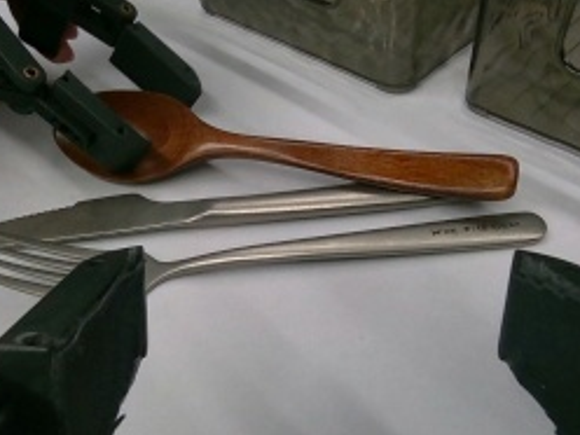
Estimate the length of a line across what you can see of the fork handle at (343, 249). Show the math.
Physical size ≈ 13.0 cm
Edges: (160, 270), (546, 226)
Apparent size = √((546 − 160)² + (270 − 226)²) = 388 px
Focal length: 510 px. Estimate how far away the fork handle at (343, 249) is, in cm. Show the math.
Distance from the camera = focal length × physical size / apparent size = 510 × 13.0 / 388 = 17.1 cm
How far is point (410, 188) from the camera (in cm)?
17.8
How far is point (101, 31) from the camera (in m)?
0.223
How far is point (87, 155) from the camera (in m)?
0.212
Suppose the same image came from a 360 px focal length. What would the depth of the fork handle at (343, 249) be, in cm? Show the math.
Distance from the camera = focal length × physical size / apparent size = 360 × 13.0 / 388 = 12.1 cm
